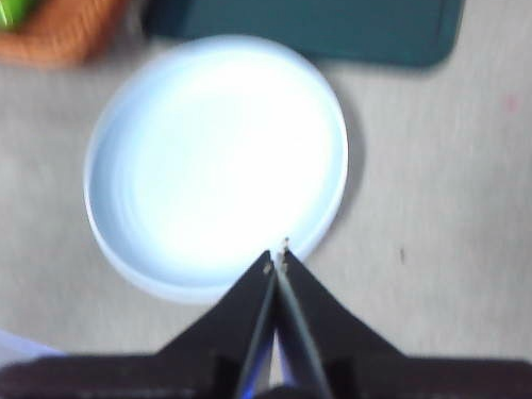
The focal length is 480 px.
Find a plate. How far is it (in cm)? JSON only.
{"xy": [217, 155], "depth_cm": 36.7}
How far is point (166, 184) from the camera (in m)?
0.369
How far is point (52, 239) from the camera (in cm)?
37.5
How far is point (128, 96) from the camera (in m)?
0.399
